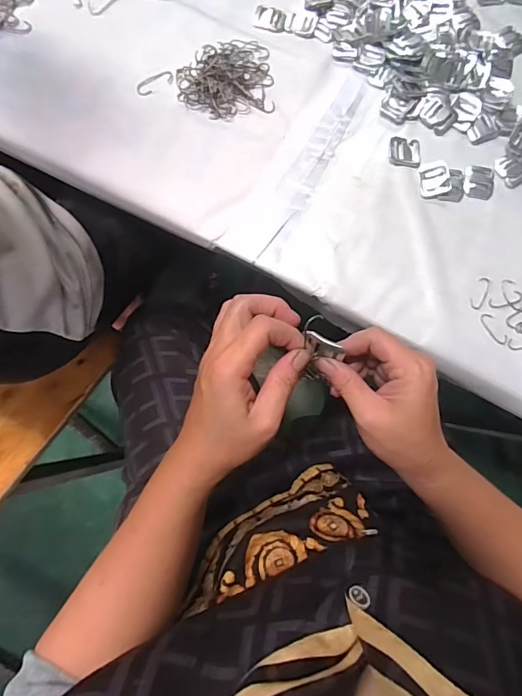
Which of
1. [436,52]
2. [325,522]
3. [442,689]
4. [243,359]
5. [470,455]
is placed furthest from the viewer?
[470,455]

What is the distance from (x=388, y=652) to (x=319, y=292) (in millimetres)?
287

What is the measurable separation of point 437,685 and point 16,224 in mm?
508

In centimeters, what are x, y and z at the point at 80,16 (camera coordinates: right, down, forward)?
(-20.8, -38.6, 47.7)

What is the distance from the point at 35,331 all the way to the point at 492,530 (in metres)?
0.465

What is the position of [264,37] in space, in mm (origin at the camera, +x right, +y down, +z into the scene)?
(4, -353, 451)

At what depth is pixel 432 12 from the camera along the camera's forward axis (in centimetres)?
43.4

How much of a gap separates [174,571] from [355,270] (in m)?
0.294

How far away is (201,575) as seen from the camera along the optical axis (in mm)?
398

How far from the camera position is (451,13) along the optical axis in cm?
43.6

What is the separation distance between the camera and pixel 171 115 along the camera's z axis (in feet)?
1.476

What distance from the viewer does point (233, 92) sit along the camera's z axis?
17.38 inches

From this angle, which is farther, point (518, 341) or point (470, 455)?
point (470, 455)

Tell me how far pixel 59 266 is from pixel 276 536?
0.366m

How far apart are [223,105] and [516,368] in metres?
0.407

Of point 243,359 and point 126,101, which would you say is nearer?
point 243,359

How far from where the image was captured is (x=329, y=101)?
43.9cm

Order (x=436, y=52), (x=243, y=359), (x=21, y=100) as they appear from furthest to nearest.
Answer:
1. (x=21, y=100)
2. (x=436, y=52)
3. (x=243, y=359)

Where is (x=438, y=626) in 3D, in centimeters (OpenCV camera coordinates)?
(9.3, 14.2, 22.8)

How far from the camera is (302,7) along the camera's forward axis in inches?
17.80

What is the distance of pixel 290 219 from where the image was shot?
42.5 centimetres

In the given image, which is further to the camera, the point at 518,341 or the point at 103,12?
the point at 103,12

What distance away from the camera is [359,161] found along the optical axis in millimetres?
429
